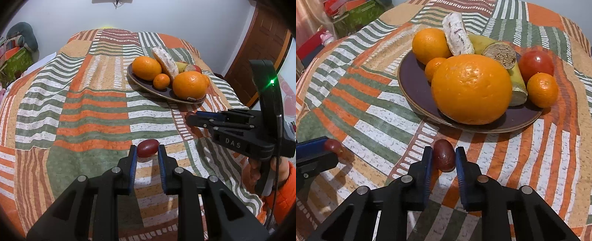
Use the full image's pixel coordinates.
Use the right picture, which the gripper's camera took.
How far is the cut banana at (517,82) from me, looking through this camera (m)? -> ~0.130 m
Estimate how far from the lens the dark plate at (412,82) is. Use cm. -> ~15.8 cm
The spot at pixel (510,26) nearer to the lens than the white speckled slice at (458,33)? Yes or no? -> no
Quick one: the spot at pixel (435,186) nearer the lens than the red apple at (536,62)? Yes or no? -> yes
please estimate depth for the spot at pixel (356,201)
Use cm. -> ~5.5 cm
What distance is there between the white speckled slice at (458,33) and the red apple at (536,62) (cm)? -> ~9.6 cm
